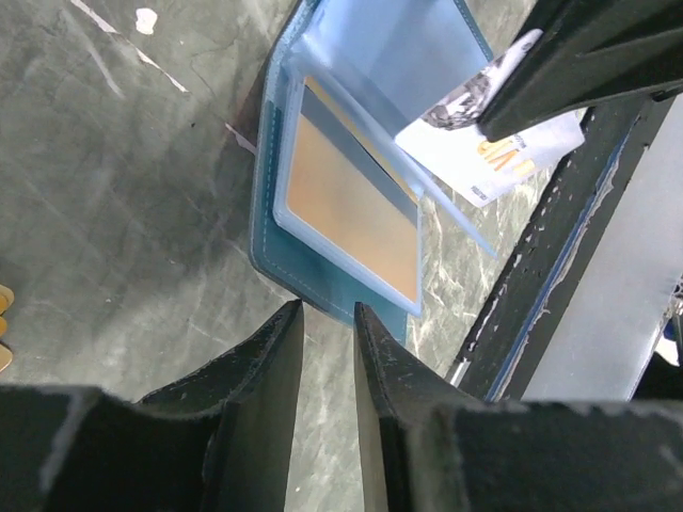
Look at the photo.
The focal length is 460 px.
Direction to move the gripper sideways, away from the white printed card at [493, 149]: left.
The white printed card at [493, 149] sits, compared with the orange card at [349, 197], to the right in the photo.
